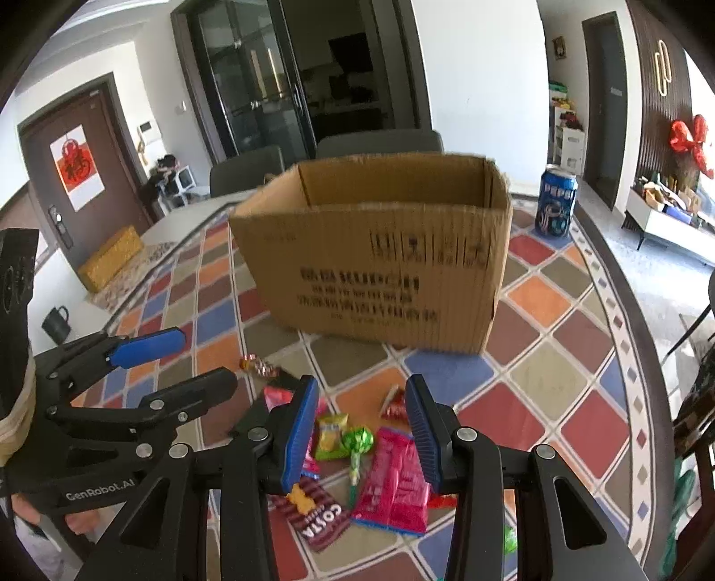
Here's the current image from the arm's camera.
Query: Checking: how far is the spot at pixel 202,150 from my camera right now?
Result: The depth is 154.8 centimetres.
Query: Checking: how far is the spot at pixel 363,222 from my camera right now?
Result: The depth is 17.7 centimetres.
Query: Checking: how far is the spot at pixel 261,407 from my camera right now?
Result: The depth is 23.7 centimetres.
Query: Checking: how far is the spot at pixel 506,352 from my camera right now?
Result: The depth is 24.4 centimetres.
Query: Checking: how far is the spot at pixel 135,382 from my camera right now?
Result: The depth is 29.8 centimetres.
Query: Checking: how far is the spot at pixel 159,353 from my camera right now?
Result: The depth is 14.7 centimetres.
Query: The spot at pixel 238,234 is how far from the camera?
Result: Roughly 22.3 centimetres from the viewpoint.
